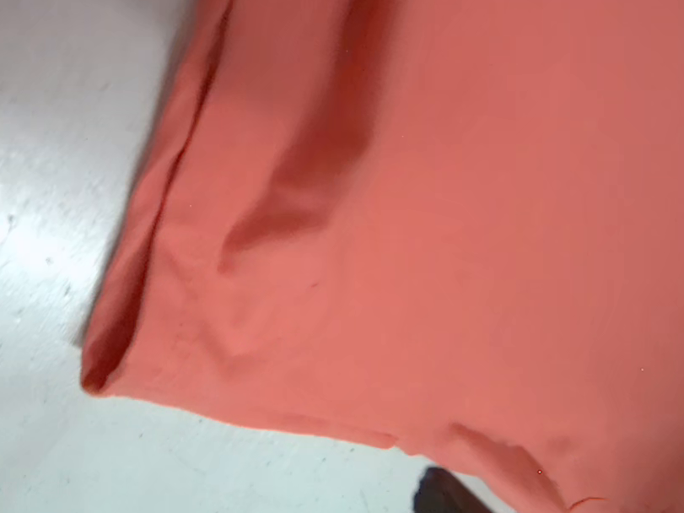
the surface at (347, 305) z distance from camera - 191mm
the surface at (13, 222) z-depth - 115mm
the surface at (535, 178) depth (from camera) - 212mm
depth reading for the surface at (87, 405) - 155mm
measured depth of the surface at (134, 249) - 135mm
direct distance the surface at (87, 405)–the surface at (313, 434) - 87mm
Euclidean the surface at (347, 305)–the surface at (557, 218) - 86mm
